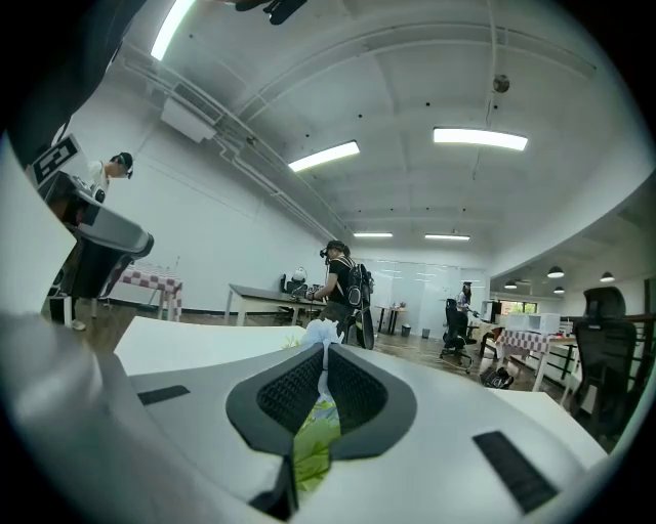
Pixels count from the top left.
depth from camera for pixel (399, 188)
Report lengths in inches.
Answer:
The z-distance from the camera to pixel (399, 188) is 139.7 in.
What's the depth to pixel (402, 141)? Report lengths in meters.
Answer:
Seen from the camera, pixel (402, 141) lies at a depth of 2.227 m.
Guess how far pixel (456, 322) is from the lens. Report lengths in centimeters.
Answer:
Pixel (456, 322) lies at roughly 227.6 cm from the camera.
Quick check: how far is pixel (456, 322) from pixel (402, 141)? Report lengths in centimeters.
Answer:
The direct distance between pixel (456, 322) and pixel (402, 141) works out to 348.3 cm.
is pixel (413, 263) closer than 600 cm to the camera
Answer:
Yes.
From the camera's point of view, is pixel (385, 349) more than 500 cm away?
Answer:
No.
